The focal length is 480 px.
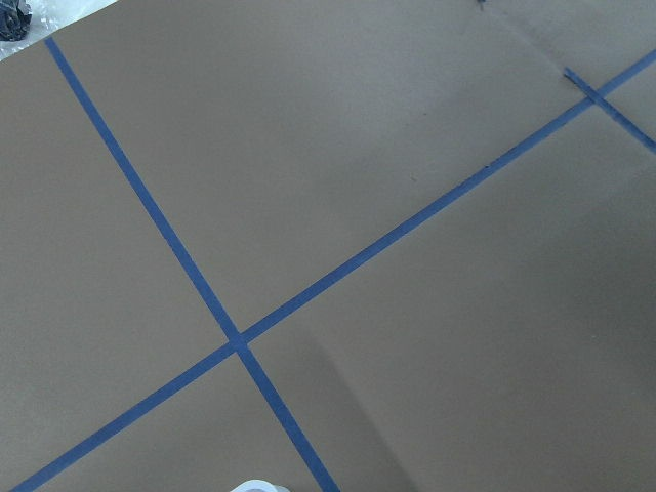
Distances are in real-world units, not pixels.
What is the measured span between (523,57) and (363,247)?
259 millimetres

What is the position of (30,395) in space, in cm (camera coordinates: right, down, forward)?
(-23.1, 11.3, 36.8)

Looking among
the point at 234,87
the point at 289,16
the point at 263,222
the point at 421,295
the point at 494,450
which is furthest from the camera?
the point at 289,16

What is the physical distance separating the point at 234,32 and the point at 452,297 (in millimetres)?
351

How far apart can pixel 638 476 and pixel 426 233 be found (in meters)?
0.231

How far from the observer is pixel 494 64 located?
0.472m

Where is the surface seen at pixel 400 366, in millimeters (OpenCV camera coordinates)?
(55, 90, 367)

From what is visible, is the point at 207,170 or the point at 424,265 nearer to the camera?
the point at 424,265

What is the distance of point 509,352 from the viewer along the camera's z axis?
368 millimetres

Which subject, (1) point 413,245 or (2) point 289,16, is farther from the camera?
(2) point 289,16

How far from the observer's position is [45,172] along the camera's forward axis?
442mm

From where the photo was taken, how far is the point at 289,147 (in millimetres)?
444

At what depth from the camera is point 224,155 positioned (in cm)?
44.3

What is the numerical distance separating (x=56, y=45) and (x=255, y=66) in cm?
21.6

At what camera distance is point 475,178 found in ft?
1.395

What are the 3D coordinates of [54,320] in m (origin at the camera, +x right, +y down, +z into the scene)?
(-0.224, 0.059, 0.390)

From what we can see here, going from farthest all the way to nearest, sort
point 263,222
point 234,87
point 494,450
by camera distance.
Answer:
point 234,87
point 263,222
point 494,450

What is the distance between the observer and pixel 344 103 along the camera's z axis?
0.461 metres

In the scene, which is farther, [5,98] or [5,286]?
[5,98]

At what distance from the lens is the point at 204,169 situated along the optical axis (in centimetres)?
43.8

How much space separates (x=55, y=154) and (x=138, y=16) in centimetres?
17.9

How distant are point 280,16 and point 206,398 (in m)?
0.388

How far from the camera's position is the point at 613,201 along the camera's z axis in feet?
1.353
